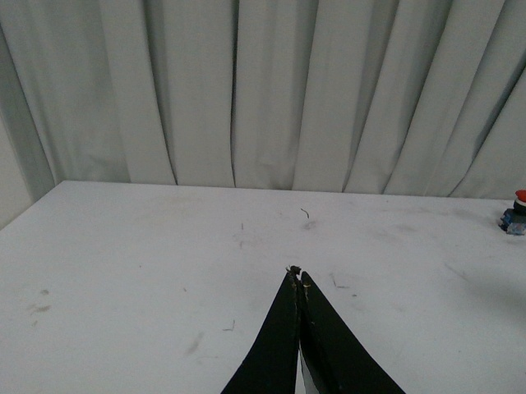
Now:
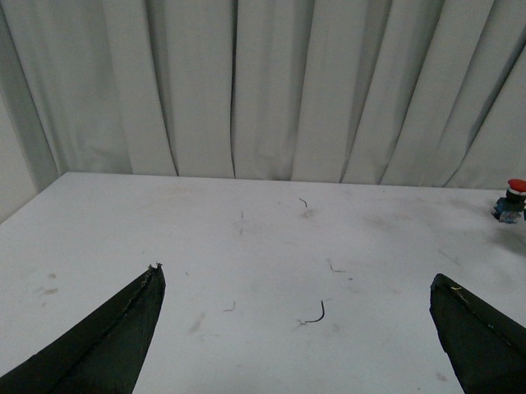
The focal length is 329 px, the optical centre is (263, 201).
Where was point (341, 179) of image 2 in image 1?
[344, 188]
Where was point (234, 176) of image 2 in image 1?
[234, 186]
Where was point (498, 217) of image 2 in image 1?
[505, 228]
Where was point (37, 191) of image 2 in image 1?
[32, 201]
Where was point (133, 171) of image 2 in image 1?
[131, 180]
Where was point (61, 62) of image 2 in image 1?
[57, 69]
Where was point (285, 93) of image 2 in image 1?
[287, 102]
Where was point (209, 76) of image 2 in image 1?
[209, 84]
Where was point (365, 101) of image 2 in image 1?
[369, 109]
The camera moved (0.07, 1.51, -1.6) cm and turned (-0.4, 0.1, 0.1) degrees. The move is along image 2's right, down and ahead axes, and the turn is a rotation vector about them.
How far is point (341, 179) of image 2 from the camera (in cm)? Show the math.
Same point in image 1: (344, 188)
Lens distortion: small
Corrected for the turn = (344, 188) rotated by (0.4, -0.1, -0.1) degrees = (343, 186)
Disparity in y = 186 - 179 = 7 px, too small to triangulate
Depth ~ 70.3 cm
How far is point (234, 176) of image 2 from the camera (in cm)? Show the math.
Same point in image 1: (234, 186)
Lens distortion: small
Corrected for the turn = (234, 186) rotated by (0.4, -0.1, -0.1) degrees = (233, 184)
Disparity in y = 184 - 176 = 8 px, too small to triangulate
Depth ~ 70.2 cm
